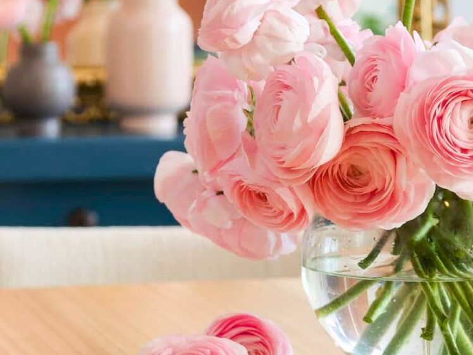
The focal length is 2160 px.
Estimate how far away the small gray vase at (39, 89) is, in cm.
374.0
